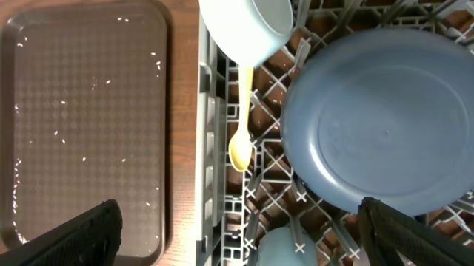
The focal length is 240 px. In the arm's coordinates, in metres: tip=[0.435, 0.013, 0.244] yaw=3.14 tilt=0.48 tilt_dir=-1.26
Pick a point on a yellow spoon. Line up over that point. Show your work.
Yellow spoon: pixel (241, 143)
Spot straight below the gripper: (263, 162)
Offset right in the image ≈ -0.029 m
Offset up in the image ≈ 0.027 m
Image right, in the arm's axes = (cos(yaw), sin(yaw)) = (cos(3.14), sin(3.14)) = (-1.000, 0.002)
Image up, in the arm's axes = (-sin(yaw), cos(yaw)) = (-0.002, -1.000)
Move = offset right * image right + offset up * image up = -0.029 * (-1.000, 0.002) + 0.027 * (-0.002, -1.000) = (0.029, -0.027) m
New position = tip + move = (0.435, 0.013) + (0.029, -0.027) = (0.464, -0.014) m
Length of the move = sqrt(0.029^2 + (-0.027)^2) = 0.040 m
Lined up already (within 0.02 m)? 0.040 >= 0.02, so no
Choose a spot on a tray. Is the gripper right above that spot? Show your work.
Tray: pixel (83, 52)
Spot straight below the gripper: (263, 162)
Offset right in the image ≈ -0.292 m
Offset up in the image ≈ 0.174 m
Image right, in the arm's axes = (cos(yaw), sin(yaw)) = (cos(3.14), sin(3.14)) = (-1.000, 0.002)
Image up, in the arm's axes = (-sin(yaw), cos(yaw)) = (-0.002, -1.000)
Move = offset right * image right + offset up * image up = -0.292 * (-1.000, 0.002) + 0.174 * (-0.002, -1.000) = (0.292, -0.175) m
New position = tip + move = (0.435, 0.013) + (0.292, -0.175) = (0.727, -0.162) m
Length of the move = sqrt(0.292^2 + (-0.175)^2) = 0.340 m
Lined up (within 0.02 m)? 0.340 >= 0.02, so no
